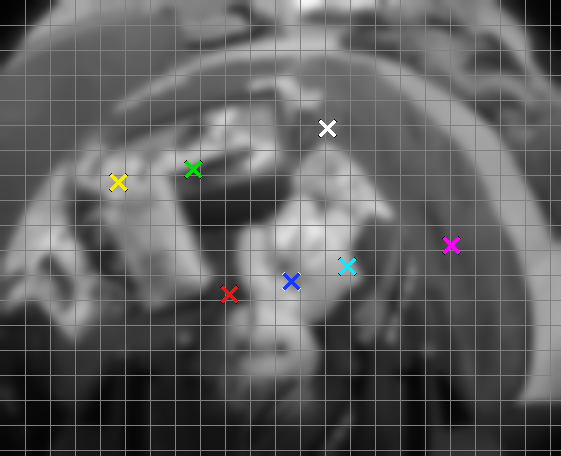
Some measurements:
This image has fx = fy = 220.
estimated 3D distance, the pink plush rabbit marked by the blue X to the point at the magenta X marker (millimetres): 127
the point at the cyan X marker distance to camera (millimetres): 92
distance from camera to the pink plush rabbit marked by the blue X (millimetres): 101
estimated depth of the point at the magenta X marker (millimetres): 124
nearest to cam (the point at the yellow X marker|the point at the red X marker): point at the red X marker
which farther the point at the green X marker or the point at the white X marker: point at the white X marker
